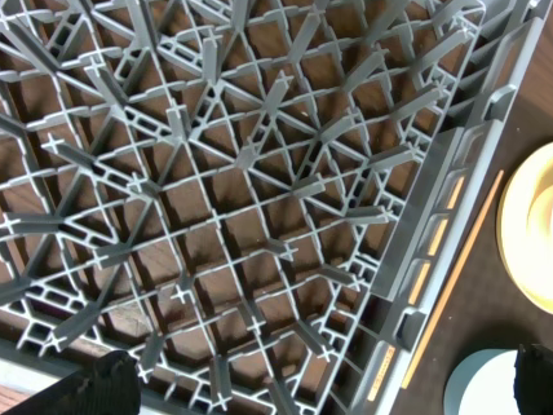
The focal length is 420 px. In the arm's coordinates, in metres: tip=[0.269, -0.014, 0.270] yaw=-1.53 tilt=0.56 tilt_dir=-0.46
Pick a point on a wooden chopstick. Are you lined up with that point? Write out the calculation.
Wooden chopstick: pixel (492, 190)
Where the gripper would land: (227, 270)
Error right in the image ~ 0.265 m
Error up in the image ~ 0.079 m
Image right, in the arm's axes = (cos(yaw), sin(yaw)) = (cos(-1.53), sin(-1.53)) = (0.041, -0.999)
Image up, in the arm's axes = (-sin(yaw), cos(yaw)) = (0.999, 0.041)
Move = error right * image right + error up * image up = 0.265 * (0.041, -0.999) + 0.079 * (0.999, 0.041) = (0.090, -0.261) m
New position = tip + move = (0.269, -0.014) + (0.090, -0.261) = (0.359, -0.275) m
Distance to move = sqrt(0.090**2 + (-0.261)**2) = 0.276 m
Lined up (within 0.02 m)? 0.276 >= 0.02, so no
